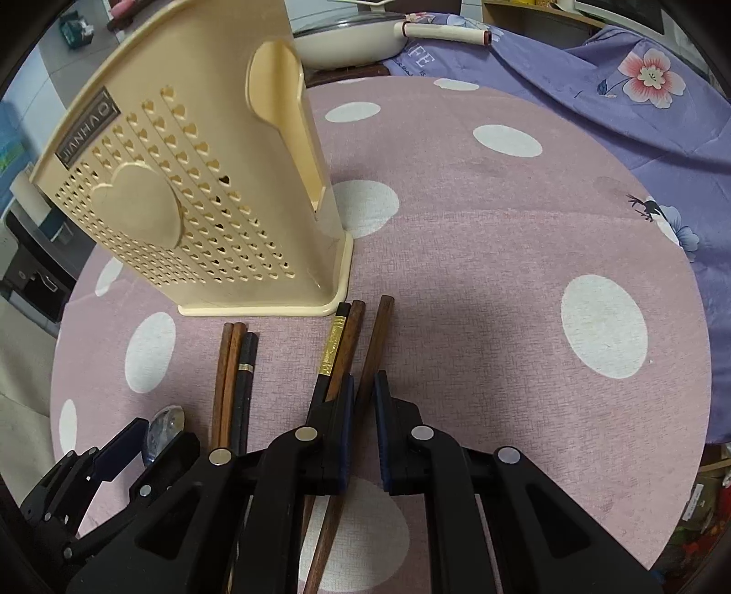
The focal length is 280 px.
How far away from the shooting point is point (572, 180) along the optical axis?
0.579 ft

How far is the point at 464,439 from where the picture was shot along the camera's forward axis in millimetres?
111

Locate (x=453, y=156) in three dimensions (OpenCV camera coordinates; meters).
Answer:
(0.076, -0.131, 0.209)

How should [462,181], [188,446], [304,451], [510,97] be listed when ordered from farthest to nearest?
[510,97]
[462,181]
[188,446]
[304,451]

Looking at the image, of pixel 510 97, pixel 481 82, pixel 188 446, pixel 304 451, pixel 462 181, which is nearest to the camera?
pixel 304 451

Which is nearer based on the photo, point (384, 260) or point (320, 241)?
point (320, 241)

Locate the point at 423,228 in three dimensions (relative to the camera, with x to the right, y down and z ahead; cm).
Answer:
(3.7, -5.1, 17.3)

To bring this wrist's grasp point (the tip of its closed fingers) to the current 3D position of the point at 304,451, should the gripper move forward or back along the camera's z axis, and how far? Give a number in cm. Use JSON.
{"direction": "back", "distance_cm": 6.0}

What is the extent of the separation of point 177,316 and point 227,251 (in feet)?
0.37

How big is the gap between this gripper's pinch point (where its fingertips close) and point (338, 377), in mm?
14

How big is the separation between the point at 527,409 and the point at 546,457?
0.03 meters

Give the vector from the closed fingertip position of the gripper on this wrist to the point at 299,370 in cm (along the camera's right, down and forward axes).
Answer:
(-3.6, -0.4, 1.3)

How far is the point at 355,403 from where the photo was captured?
126mm

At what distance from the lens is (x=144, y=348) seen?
0.17 meters

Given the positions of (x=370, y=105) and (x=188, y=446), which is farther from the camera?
(x=370, y=105)

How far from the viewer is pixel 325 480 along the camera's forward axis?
0.06m

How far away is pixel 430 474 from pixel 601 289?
15.6 centimetres

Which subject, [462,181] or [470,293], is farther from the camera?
[462,181]

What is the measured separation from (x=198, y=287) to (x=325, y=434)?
11.7 centimetres

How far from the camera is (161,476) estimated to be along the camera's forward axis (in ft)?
0.28

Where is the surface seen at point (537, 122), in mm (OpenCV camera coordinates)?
(206, -222, 232)

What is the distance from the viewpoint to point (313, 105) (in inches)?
13.14

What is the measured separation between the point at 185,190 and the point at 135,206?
3.0 cm

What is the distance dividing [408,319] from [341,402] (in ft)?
0.21

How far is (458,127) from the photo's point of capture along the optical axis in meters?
0.24

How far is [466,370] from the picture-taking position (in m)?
0.13

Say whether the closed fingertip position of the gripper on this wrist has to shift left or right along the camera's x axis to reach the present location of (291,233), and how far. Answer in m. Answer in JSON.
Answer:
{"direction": "left", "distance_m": 0.029}
